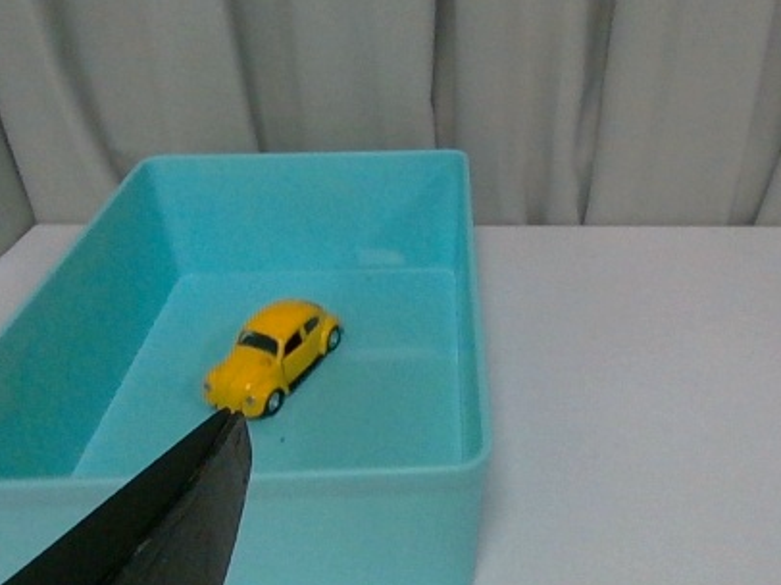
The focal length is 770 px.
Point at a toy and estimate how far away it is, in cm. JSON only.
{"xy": [287, 337], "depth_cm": 45.5}
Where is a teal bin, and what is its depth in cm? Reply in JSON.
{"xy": [154, 281], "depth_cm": 54.7}
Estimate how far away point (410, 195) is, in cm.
59.7
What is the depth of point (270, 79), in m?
0.615
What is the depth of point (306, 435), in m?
0.452
